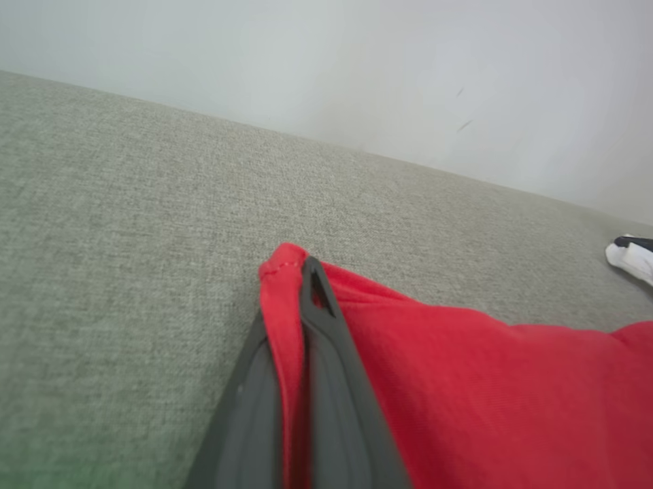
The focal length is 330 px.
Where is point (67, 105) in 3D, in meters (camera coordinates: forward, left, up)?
(0.145, 0.126, 0.068)

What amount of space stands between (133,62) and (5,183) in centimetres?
24.8

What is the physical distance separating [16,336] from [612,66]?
1.829 ft

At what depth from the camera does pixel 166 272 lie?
95mm

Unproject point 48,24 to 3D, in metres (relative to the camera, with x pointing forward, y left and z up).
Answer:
(0.243, 0.235, 0.188)

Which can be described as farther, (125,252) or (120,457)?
(125,252)

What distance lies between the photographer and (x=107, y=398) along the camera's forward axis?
68 millimetres

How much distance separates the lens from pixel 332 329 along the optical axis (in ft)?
0.251

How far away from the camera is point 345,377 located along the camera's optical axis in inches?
2.59

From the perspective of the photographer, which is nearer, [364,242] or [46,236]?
[46,236]

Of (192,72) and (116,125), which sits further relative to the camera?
(192,72)

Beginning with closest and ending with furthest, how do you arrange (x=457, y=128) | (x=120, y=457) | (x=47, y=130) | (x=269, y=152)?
(x=120, y=457) → (x=47, y=130) → (x=269, y=152) → (x=457, y=128)

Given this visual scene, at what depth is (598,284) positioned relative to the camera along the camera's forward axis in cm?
20.6

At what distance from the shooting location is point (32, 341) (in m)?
0.069

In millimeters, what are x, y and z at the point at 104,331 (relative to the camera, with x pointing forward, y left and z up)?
(77, 55, -22)

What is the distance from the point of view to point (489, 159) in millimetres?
459

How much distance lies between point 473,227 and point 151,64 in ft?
1.001

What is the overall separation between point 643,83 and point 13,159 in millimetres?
605

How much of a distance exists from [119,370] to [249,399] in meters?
0.037

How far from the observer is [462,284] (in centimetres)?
14.9

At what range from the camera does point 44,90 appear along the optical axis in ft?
0.489

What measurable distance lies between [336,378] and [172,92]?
1.106 ft

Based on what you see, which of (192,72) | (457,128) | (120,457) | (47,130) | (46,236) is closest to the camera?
(120,457)
